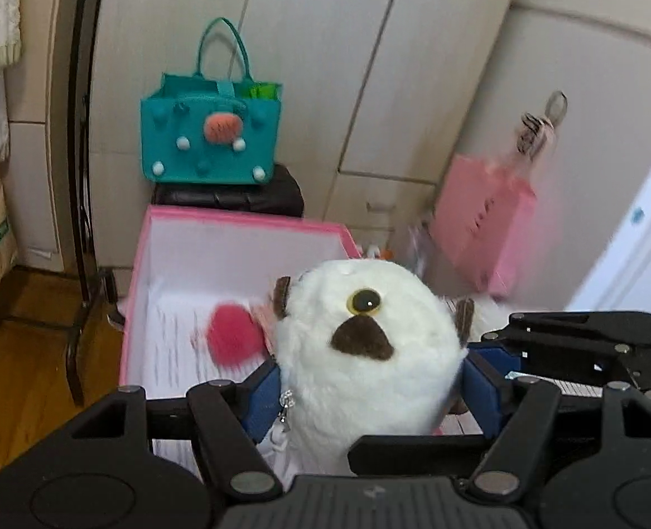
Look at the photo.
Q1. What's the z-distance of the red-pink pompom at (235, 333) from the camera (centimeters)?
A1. 37.3 centimeters, roughly.

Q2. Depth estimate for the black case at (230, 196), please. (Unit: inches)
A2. It's about 35.7 inches away.

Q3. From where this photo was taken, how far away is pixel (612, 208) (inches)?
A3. It's roughly 26.2 inches from the lens.

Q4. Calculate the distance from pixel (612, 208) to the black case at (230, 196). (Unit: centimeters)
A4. 80.5 centimeters or so.

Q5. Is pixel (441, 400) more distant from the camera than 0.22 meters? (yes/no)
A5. no

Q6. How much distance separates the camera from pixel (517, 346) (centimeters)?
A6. Estimated at 17.0 centimeters.

